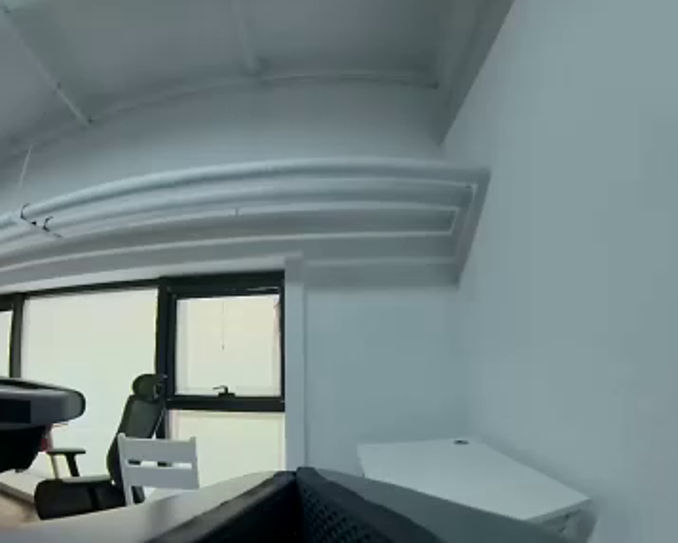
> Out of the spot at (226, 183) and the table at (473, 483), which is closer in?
The table at (473, 483)
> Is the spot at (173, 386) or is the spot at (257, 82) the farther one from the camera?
The spot at (257, 82)
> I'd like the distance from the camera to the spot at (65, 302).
Approximately 1.78 m
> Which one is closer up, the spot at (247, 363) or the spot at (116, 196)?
The spot at (116, 196)
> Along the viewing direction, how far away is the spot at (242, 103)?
Approximately 1.90 m
